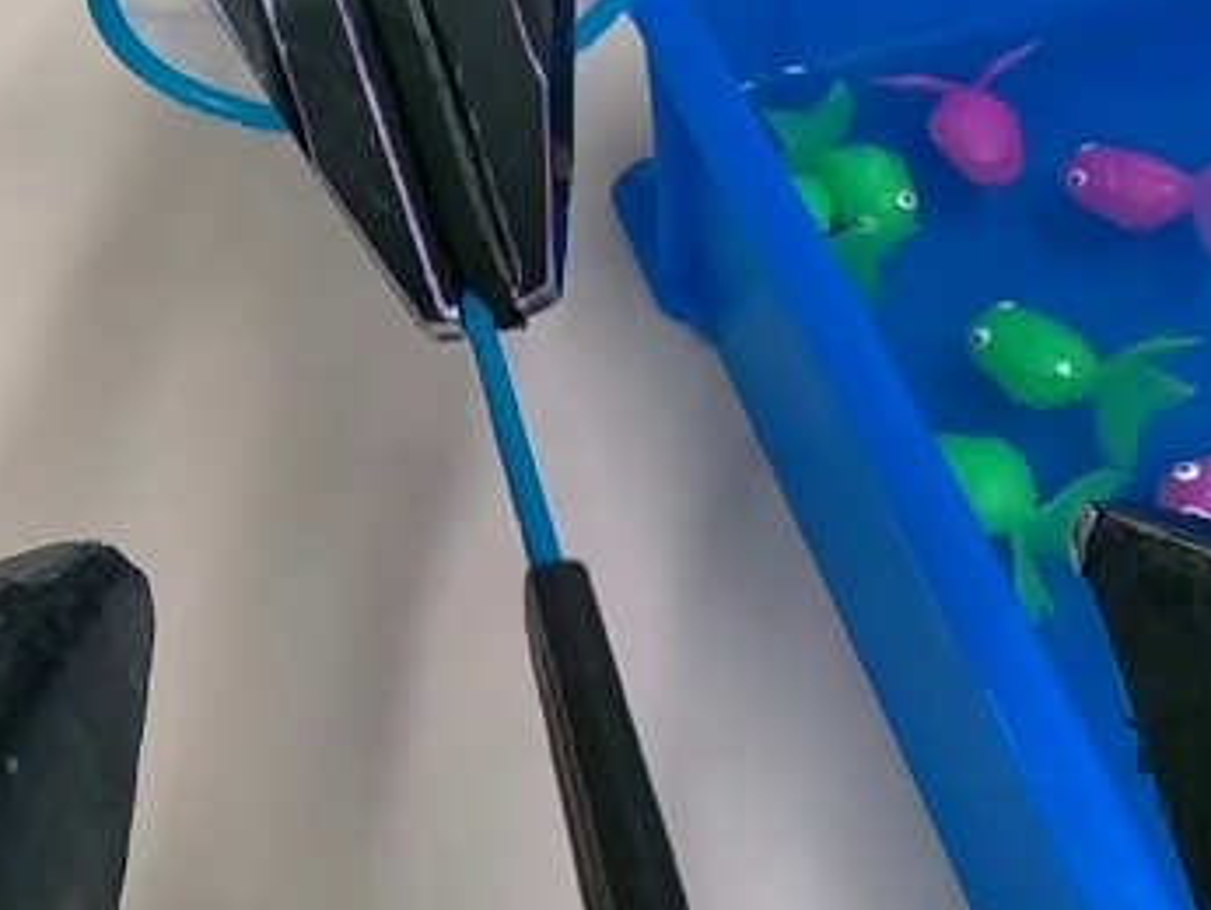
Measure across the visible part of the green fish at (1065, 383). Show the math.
Real span ≈ 3.4 cm
Edge pixels: (985, 368), (1174, 405)
Span in the image = √((1174 − 985)² + (405 − 368)²) = 193 px
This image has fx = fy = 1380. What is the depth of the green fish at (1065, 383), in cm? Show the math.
Depth = focal length × real span / span in the image = 1380 × 3.4 / 193 = 24.3 cm
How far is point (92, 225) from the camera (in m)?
0.326
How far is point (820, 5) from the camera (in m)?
0.259
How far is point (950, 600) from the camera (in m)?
0.170
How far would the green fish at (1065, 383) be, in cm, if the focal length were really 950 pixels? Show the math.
Depth = focal length × real span / span in the image = 950 × 3.4 / 193 = 16.7 cm
